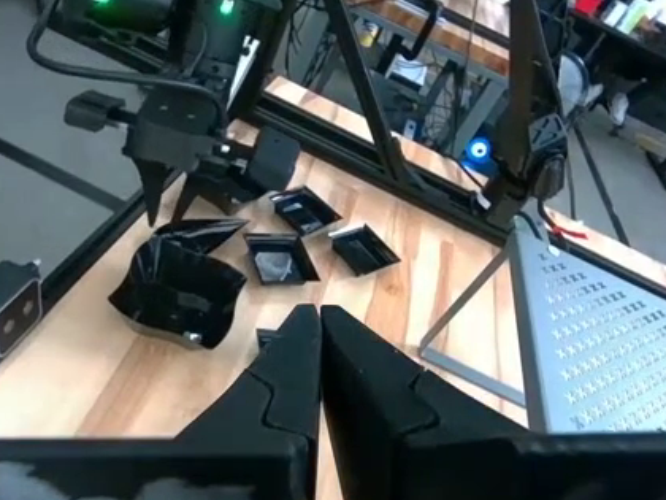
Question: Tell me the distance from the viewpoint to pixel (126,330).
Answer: 37.3 centimeters.

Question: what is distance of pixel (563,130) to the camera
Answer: 57.9 centimeters.

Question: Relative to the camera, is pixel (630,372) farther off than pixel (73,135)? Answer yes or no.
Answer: No.

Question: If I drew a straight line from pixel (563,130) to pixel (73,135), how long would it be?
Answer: 170.1 centimeters.

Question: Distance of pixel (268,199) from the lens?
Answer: 56.0 centimeters.

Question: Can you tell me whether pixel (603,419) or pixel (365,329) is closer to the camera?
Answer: Pixel (365,329).

